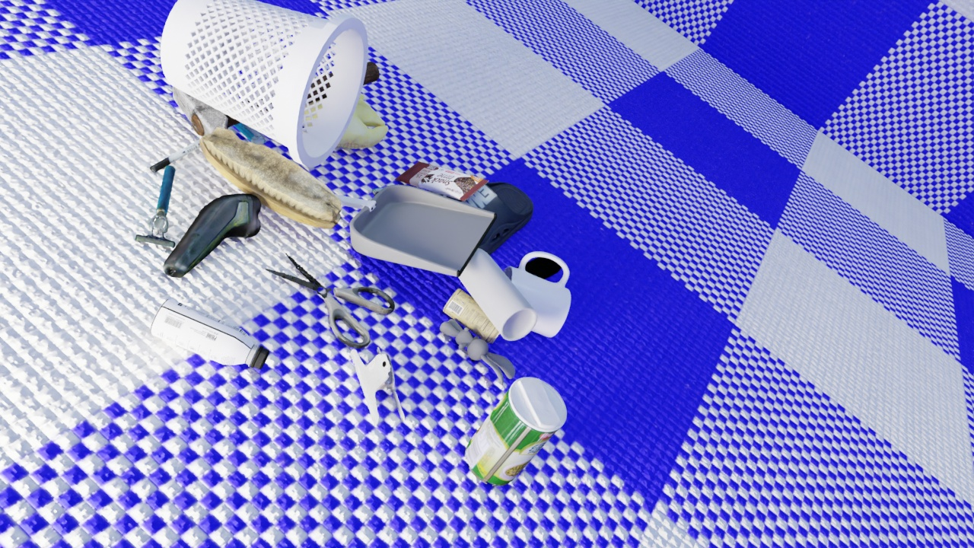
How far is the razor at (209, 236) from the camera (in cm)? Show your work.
Edges: (165, 260), (261, 206)
True size parallel to the image plane ≈ 13.0 cm
Size in pixels = √((261 - 165)² + (260 - 206)²) = 110 px
Focal length ≈ 700 px
Depth = focal length · true size / size in pixels = 700 · 13.0 / 110 = 82.7 cm
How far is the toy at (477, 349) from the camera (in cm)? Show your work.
Edges: (447, 320), (510, 379)
True size parallel to the image plane ≈ 11.0 cm
Size in pixels = √((510 - 447)² + (379 - 320)²) = 86 px
Depth = focal length · true size / size in pixels = 700 · 11.0 / 86 = 89.5 cm
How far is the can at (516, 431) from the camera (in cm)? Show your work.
Edges: (553, 387), (474, 475)
True size parallel to the image plane ≈ 12.9 cm
Size in pixels = √((553 - 474)² + (475 - 387)²) = 118 px
Depth = focal length · true size / size in pixels = 700 · 12.9 / 118 = 76.5 cm
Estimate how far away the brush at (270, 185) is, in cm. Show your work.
Edges: (203, 136), (338, 220)
True size parallel to the image plane ≈ 20.1 cm
Size in pixels = √((338 - 203)² + (220 - 136)²) = 159 px
Depth = focal length · true size / size in pixels = 700 · 20.1 / 159 = 88.5 cm
